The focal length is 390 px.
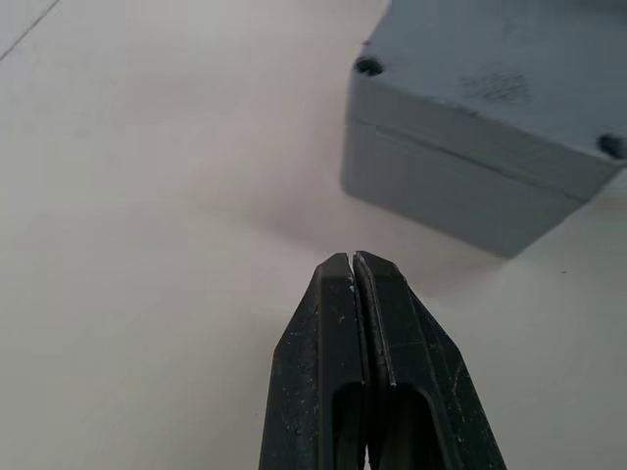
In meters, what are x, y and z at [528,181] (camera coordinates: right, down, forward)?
(0.061, -0.015, 0.108)

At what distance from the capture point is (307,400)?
0.057m

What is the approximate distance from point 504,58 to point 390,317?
0.275 ft

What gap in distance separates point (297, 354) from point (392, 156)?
0.078 m

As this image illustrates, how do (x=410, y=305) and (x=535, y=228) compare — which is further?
(x=535, y=228)

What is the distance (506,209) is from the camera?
0.122 meters

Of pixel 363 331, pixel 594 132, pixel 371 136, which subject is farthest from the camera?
pixel 371 136

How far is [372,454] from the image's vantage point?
0.064m

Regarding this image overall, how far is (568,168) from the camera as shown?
0.099 m

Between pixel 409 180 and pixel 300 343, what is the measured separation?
0.264 feet

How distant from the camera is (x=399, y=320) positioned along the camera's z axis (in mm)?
65

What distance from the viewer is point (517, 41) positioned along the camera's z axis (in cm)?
10.8

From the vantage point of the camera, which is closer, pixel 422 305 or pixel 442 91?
pixel 422 305

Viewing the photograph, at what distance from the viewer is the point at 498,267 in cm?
14.5

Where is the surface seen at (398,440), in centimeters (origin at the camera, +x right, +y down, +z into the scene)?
(1.3, 3.2, 5.9)

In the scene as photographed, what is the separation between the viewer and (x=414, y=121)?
106 mm

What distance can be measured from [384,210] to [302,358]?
98 millimetres

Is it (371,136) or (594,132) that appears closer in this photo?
(594,132)

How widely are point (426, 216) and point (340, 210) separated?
0.033 m

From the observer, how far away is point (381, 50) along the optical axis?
0.105 m

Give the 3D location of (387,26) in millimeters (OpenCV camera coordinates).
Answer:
(21, -60, 110)

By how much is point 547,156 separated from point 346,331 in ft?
0.242

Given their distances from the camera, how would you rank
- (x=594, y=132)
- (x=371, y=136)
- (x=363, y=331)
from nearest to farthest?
(x=363, y=331) < (x=594, y=132) < (x=371, y=136)
